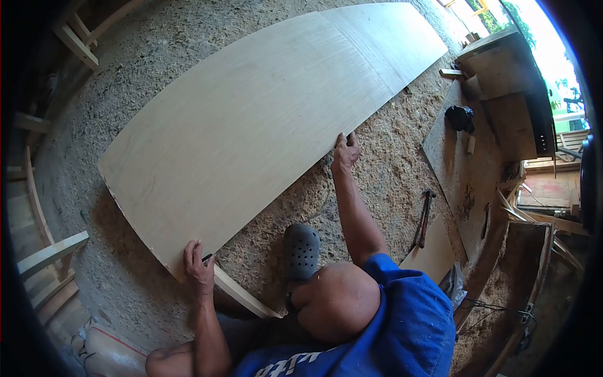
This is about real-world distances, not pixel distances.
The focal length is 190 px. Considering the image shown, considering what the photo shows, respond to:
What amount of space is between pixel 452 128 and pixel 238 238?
125.2cm

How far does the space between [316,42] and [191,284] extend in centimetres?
84.9

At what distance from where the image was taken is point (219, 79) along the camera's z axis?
467 mm

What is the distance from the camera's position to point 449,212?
0.870 metres

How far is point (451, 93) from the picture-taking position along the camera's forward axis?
35.87 inches

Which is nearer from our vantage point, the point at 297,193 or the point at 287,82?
the point at 287,82

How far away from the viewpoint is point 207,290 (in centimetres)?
40.8

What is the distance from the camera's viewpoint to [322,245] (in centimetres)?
65.6

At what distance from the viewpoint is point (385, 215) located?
0.714m

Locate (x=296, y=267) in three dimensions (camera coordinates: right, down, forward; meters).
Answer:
(-0.016, 0.253, 0.555)

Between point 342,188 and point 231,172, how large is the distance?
296 millimetres

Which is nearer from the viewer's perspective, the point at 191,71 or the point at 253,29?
the point at 191,71

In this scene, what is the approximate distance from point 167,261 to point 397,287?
578mm

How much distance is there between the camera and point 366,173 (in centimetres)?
69.0

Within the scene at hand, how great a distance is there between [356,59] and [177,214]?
801 mm

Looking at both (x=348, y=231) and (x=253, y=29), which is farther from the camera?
(x=253, y=29)

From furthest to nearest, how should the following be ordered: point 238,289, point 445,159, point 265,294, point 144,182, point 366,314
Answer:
point 445,159 > point 265,294 > point 238,289 > point 144,182 > point 366,314

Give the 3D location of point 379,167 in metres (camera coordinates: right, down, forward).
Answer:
(0.302, -0.070, 0.708)

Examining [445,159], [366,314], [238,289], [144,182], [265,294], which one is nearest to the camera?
[366,314]

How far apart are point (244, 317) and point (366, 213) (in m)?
0.531

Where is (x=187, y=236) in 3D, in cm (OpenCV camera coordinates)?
(-32.0, 14.2, 46.0)

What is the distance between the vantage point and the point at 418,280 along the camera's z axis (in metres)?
0.207

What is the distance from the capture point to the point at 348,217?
1.498ft
